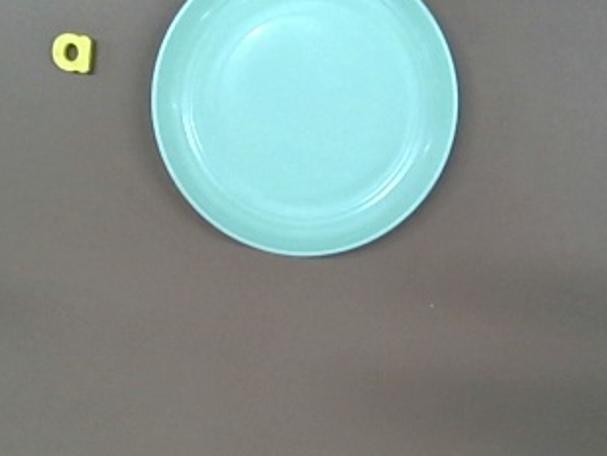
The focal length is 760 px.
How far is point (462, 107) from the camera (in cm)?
51.8
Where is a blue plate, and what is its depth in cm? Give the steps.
Position in the image: (305, 77)
Endpoints: (152, 101), (456, 101)
Span in the image = 456 − 152 = 304 px
True span ≈ 19.8 cm
Depth = focal length × true span ÷ span in the image = 760 × 19.8 ÷ 304 = 49.5 cm
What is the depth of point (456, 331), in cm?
55.5
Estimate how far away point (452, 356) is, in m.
0.560
